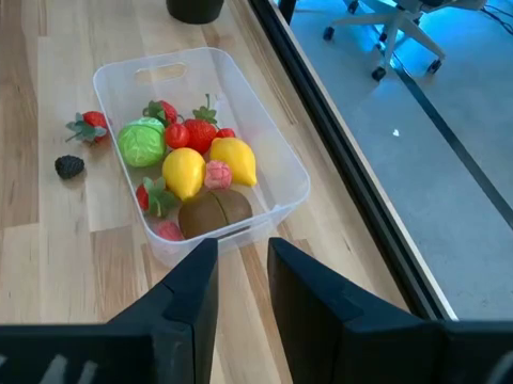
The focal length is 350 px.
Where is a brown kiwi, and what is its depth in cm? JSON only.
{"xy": [214, 209], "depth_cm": 30.4}
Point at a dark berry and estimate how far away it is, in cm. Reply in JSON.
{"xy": [70, 165], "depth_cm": 33.6}
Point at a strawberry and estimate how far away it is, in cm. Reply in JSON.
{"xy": [89, 127], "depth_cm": 35.3}
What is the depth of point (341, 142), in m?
0.400
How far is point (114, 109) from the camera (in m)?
0.380
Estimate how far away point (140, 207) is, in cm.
31.7
